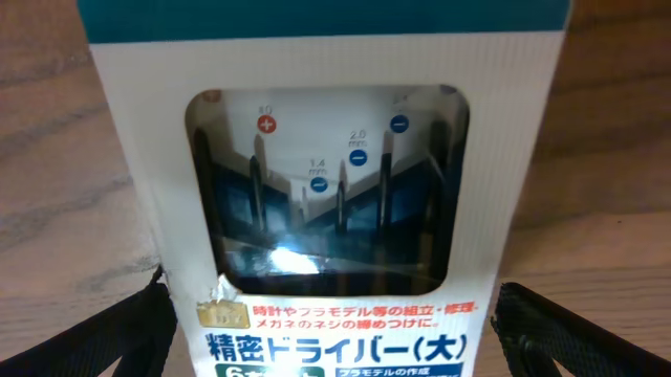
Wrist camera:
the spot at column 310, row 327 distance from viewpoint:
7.9 centimetres
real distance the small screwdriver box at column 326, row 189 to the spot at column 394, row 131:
2.1 centimetres
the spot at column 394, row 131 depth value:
7.5 centimetres
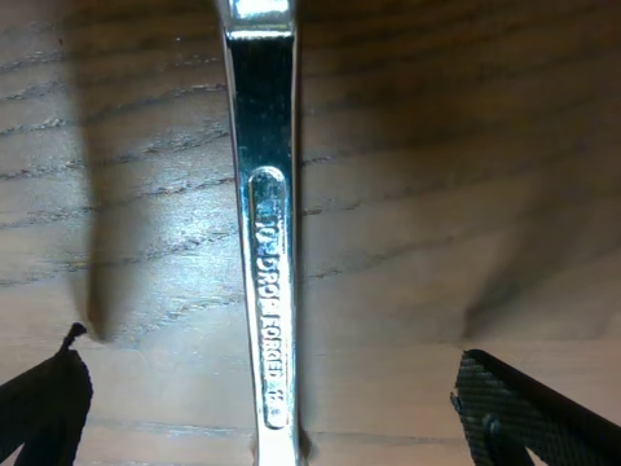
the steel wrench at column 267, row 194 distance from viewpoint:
7.4 centimetres
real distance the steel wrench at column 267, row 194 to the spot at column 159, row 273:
3.2 centimetres
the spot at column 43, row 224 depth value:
7.8 centimetres
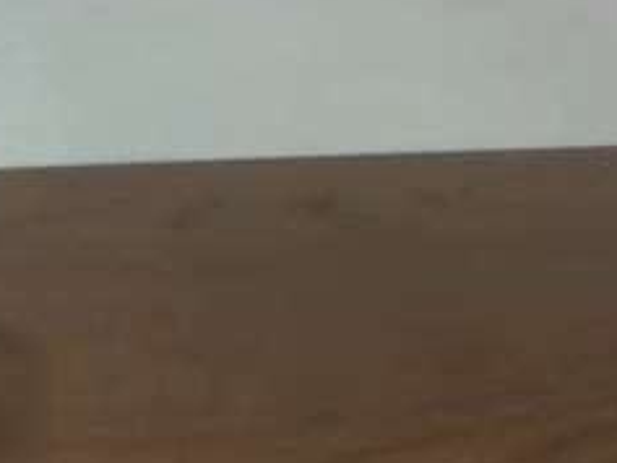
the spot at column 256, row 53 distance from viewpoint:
58.7 centimetres
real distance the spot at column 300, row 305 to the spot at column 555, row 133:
29.2 centimetres
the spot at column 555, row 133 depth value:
65.1 centimetres
